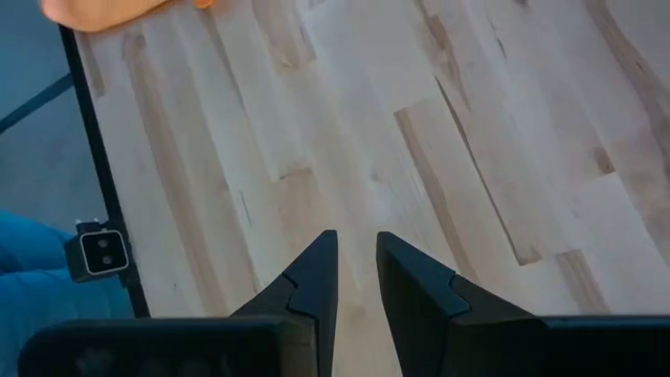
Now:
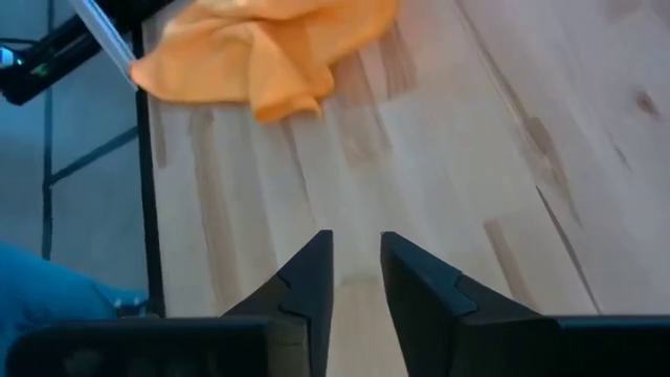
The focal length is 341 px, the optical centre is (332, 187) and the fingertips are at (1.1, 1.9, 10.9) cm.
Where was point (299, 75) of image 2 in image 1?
out of view
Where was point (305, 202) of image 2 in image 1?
[241, 110]
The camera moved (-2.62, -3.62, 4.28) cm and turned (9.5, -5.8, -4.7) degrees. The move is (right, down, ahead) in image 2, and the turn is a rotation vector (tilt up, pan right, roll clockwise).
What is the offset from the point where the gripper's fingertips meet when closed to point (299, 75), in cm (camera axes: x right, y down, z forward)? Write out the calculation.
Match in image 1: out of view, so can't triangulate
Depth ≈ 33.3 cm
Right of the camera = (x − centre x) × depth / focal length = (299 − 332) × 33.3 / 341 = -3.2 cm
Down from the camera = (y − centre y) × depth / focal length = (75 − 187) × 33.3 / 341 = -10.9 cm
Offset = (right, down, depth) − fingertips = (-3.2, -10.9, 33.3) − (1.1, 1.9, 10.9) = (-4.3, -12.8, 22.4) cm
If I closed now, would that point be between the fingertips? no
